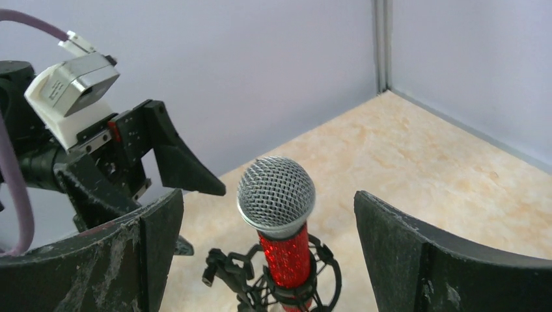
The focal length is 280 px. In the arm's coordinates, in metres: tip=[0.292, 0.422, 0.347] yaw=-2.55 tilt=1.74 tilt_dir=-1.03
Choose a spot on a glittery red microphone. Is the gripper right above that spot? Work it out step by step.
Glittery red microphone: at (276, 194)
Going straight down, the gripper lands at: (282, 232)
Gap right in the image ≈ 0.000 m
Gap up in the image ≈ 0.017 m
Image right, in the arm's axes = (cos(yaw), sin(yaw)) = (cos(-2.55), sin(-2.55)) = (-0.830, -0.558)
Image up, in the arm's axes = (-sin(yaw), cos(yaw)) = (0.558, -0.830)
Move = gap right × image right + gap up × image up = 0.000 × (-0.830, -0.558) + 0.017 × (0.558, -0.830) = (0.009, -0.014) m
New position = tip + move = (0.292, 0.422) + (0.009, -0.014) = (0.301, 0.408) m
Distance to move = √(0.009² + (-0.014)²) = 0.017 m
Lined up (within 0.02 m)? 0.017 < 0.02, so yes
